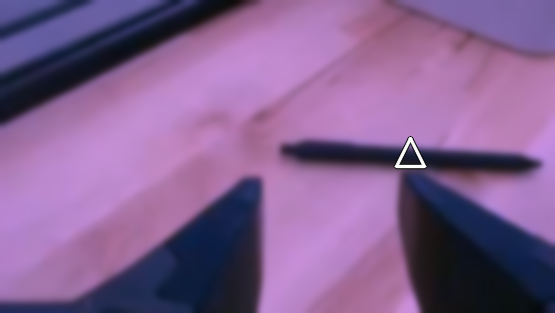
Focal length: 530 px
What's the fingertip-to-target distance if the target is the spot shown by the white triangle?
~0.194 m
